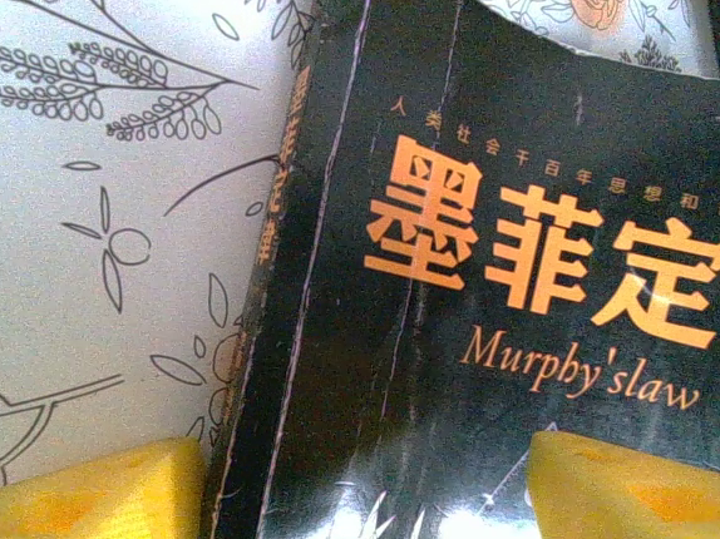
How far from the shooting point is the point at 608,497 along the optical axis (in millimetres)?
65

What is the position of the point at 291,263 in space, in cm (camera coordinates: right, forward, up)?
(-1.2, 8.4, 0.1)

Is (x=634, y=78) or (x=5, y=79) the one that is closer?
(x=5, y=79)

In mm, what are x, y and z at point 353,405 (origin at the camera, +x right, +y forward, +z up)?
(-1, 89, -25)

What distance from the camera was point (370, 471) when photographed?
0.09 metres

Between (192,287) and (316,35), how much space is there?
5.1cm

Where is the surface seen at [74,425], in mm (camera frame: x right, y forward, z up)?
(-49, 82, -27)

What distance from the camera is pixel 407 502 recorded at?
0.312ft

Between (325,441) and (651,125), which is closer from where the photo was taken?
(325,441)

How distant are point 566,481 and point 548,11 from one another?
12.1cm

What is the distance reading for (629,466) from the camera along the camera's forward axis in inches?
2.90

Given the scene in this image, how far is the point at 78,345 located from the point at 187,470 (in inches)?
1.14

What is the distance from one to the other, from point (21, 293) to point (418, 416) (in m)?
0.07

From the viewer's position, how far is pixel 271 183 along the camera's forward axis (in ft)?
0.32

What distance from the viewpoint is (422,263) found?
3.68 inches

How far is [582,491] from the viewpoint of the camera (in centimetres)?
7.0

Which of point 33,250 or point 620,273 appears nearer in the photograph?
point 33,250

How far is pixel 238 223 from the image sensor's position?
0.09 meters

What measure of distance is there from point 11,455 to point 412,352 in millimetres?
70

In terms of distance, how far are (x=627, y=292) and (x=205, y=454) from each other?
0.309 ft

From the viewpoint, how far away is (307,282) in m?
0.08
